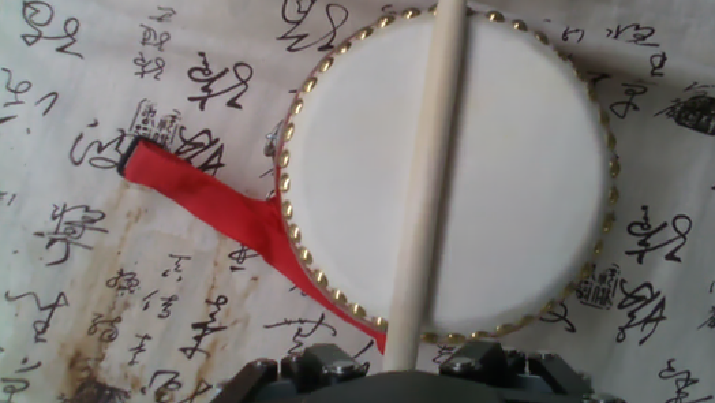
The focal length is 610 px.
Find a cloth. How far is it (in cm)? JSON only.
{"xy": [153, 38], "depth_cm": 39.4}
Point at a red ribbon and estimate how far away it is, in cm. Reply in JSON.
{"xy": [243, 217], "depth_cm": 38.7}
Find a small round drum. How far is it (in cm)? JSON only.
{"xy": [532, 196], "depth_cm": 28.8}
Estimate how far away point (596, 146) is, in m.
0.291
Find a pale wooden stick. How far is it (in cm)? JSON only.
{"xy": [446, 40], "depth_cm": 28.2}
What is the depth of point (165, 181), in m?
0.381
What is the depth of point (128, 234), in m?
0.394
